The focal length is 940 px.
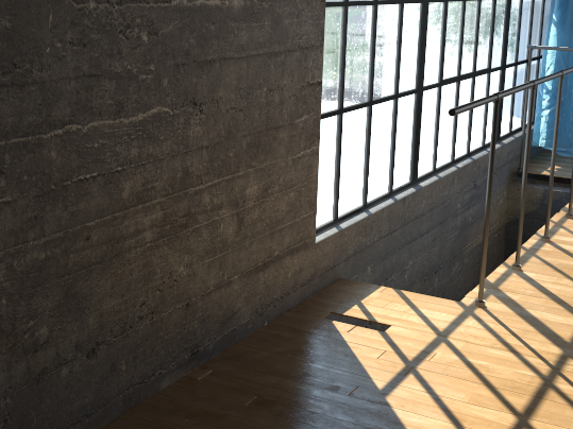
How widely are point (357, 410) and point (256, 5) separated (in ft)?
4.33

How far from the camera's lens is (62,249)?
2.38 meters

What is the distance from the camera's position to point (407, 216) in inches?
183

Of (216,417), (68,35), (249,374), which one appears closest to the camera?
(68,35)

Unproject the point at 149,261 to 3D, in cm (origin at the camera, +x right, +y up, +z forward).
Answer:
(-40, -14, 273)

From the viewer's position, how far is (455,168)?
17.3 feet

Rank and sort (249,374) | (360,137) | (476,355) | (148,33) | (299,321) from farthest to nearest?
(360,137) > (299,321) > (476,355) > (249,374) > (148,33)

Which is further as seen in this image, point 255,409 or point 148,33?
point 255,409

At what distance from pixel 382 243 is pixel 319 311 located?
88 cm

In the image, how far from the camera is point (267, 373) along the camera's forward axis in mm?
3045

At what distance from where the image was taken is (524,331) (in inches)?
137

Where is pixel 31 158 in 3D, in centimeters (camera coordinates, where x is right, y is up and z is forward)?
(-61, 13, 222)

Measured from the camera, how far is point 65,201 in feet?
7.74

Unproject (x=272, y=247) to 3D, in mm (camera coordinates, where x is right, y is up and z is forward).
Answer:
(-51, -120, 3416)

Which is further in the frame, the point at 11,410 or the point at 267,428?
the point at 267,428

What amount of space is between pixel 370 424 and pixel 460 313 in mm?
1024

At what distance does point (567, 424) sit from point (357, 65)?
26.3 metres

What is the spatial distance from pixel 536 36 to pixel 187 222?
1922 cm

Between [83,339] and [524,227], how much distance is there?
442 centimetres

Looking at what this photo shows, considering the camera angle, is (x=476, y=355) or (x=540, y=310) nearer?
(x=476, y=355)

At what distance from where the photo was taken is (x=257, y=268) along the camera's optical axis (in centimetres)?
334

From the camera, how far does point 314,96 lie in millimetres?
3529

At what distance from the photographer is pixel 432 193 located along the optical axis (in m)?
4.93
